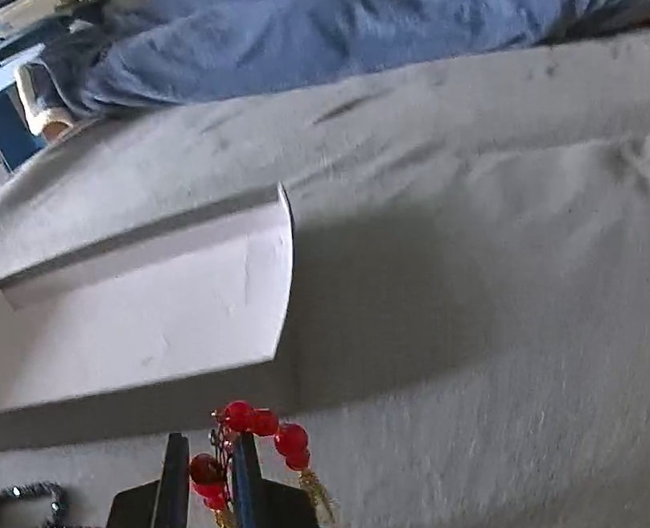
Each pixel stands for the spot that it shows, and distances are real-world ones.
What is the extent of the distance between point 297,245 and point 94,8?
58.59 inches

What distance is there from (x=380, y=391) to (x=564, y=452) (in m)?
0.09

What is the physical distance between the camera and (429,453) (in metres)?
0.19

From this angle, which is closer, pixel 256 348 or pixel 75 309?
pixel 256 348

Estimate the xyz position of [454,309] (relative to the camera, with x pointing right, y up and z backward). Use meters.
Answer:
(0.071, -0.023, -0.264)

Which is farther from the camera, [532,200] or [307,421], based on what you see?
[532,200]

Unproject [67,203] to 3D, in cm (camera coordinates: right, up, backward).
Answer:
(-36.1, 9.6, -63.9)

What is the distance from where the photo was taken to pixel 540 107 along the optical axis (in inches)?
19.22

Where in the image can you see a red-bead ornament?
(259,426)

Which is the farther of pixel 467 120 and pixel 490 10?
pixel 490 10

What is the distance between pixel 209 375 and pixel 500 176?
284 millimetres

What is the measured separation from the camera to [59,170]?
0.79m

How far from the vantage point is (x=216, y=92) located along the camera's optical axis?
94.2 cm

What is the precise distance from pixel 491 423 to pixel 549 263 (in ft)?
0.39

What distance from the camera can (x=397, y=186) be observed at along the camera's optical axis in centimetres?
40.7

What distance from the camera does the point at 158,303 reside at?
0.34m

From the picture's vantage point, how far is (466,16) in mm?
785

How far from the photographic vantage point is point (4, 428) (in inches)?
9.02
